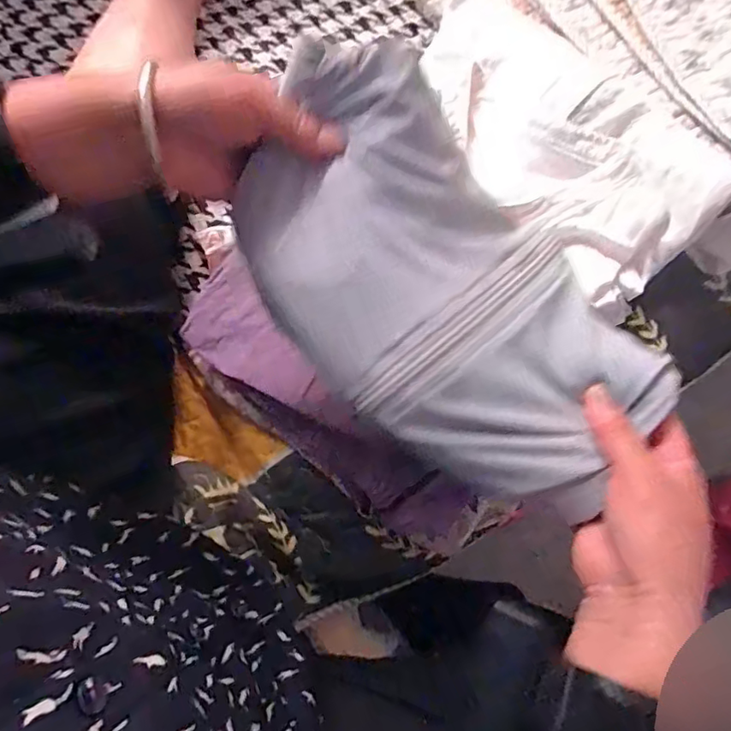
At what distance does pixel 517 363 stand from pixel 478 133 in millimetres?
333

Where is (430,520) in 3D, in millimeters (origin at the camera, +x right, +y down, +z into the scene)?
(53, 126, 441)

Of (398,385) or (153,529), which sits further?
(153,529)

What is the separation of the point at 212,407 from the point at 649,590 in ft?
1.232

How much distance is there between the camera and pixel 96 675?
0.185m

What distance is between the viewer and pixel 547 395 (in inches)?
11.91

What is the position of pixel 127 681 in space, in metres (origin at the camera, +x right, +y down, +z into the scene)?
(-0.086, 0.114, 0.196)

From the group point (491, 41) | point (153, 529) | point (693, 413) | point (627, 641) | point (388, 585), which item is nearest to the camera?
point (627, 641)

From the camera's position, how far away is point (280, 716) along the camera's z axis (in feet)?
1.178

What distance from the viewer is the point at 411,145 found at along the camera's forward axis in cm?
30.1

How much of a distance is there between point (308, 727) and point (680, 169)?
54.2 cm

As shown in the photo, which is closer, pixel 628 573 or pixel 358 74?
pixel 628 573

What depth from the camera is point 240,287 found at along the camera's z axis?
1.461 feet

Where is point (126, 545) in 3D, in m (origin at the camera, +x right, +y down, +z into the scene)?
(-0.149, 0.113, 0.340)

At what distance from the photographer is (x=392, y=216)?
30.1 cm

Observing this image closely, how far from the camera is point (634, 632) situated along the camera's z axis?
25.3 centimetres

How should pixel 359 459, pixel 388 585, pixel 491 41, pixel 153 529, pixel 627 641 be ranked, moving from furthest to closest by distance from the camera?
pixel 491 41 > pixel 388 585 > pixel 359 459 > pixel 153 529 > pixel 627 641

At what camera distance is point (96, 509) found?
0.334 metres

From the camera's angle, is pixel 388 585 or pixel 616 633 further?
pixel 388 585

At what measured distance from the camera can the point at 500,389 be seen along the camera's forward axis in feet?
0.973

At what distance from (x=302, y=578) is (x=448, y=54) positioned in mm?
532

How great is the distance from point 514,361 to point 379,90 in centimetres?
16.5

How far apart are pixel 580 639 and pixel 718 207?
0.405 m
